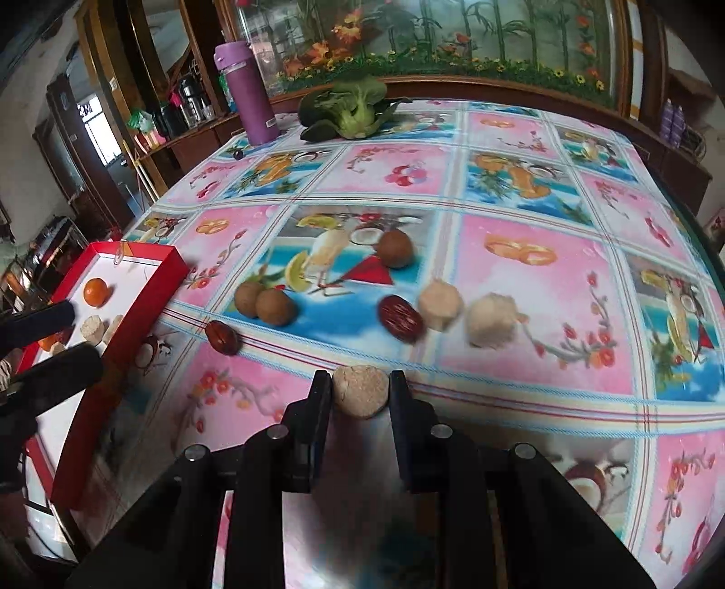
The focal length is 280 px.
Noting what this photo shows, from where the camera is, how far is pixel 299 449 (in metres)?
0.073

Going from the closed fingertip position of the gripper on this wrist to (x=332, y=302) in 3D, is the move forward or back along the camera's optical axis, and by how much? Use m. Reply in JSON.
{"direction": "forward", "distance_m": 0.038}

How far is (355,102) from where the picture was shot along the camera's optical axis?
29.5 centimetres

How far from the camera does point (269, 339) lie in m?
0.158

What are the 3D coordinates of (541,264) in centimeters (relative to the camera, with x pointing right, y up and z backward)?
(12.2, 2.8, -15.7)

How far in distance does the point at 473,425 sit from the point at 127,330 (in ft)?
0.783

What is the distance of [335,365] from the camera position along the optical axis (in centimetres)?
14.2

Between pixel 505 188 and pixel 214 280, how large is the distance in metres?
0.266

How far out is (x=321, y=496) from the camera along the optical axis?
10.1 cm

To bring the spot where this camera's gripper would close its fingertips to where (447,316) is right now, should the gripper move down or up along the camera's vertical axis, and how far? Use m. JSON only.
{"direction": "up", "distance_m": 0.032}

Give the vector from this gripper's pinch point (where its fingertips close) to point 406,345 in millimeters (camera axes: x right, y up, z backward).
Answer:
(23, 16, -12)

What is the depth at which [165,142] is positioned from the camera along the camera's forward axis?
1.200m

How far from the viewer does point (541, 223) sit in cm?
18.0

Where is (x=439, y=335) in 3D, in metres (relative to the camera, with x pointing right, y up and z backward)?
(0.042, -0.015, -0.141)

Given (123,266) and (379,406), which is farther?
(123,266)

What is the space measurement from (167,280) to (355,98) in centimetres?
31.3

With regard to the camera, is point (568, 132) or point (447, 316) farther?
point (568, 132)

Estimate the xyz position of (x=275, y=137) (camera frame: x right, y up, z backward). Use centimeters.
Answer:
(-15.6, 31.2, -43.3)

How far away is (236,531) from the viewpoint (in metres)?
0.040

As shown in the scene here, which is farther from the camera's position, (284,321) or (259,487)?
(284,321)

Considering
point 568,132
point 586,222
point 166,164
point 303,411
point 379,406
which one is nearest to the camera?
point 303,411

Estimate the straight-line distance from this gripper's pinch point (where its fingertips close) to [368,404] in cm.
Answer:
1.7

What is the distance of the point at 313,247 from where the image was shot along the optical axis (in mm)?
203

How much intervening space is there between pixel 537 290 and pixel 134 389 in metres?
0.285

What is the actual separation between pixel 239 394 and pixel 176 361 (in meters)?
0.064

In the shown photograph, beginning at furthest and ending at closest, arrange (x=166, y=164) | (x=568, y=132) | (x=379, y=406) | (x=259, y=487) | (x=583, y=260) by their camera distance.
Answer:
(x=166, y=164), (x=568, y=132), (x=583, y=260), (x=379, y=406), (x=259, y=487)

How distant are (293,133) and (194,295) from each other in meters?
0.382
